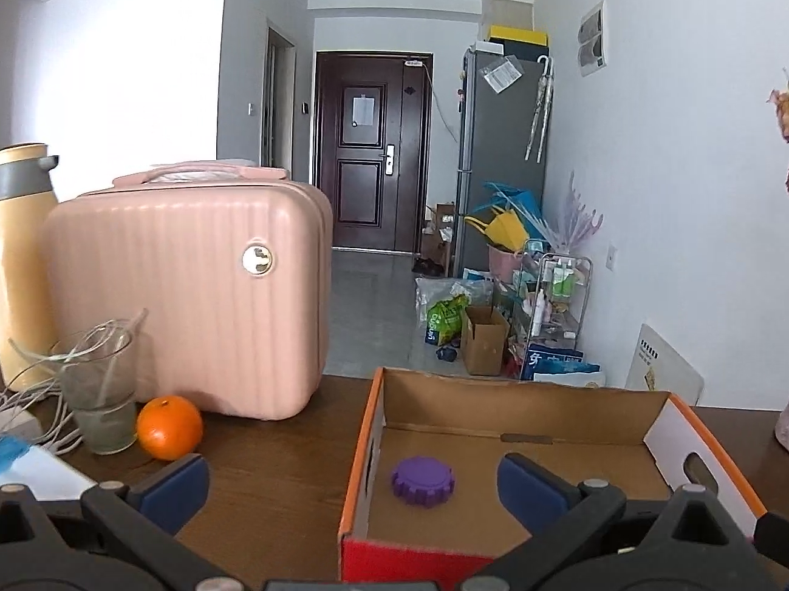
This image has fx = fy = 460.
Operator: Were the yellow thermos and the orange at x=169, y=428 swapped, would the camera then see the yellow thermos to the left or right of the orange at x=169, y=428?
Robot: right
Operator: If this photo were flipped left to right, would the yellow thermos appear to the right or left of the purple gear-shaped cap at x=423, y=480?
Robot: right
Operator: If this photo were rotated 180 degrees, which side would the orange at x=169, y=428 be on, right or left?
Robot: right
